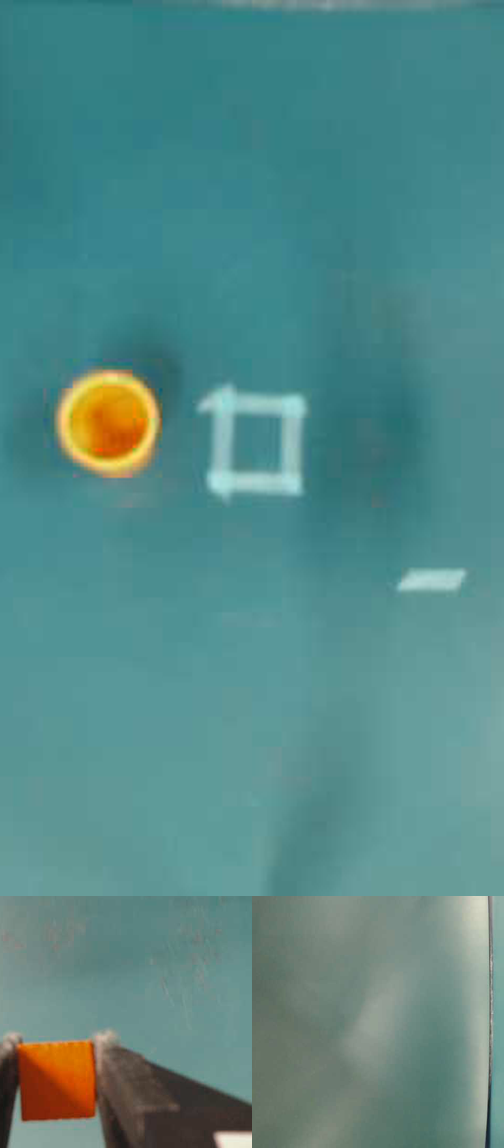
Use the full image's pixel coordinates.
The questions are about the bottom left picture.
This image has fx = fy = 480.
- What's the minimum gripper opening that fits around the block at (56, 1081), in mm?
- I'd say 24 mm.
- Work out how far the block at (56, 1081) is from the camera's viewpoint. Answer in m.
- Somewhere near 0.151 m.
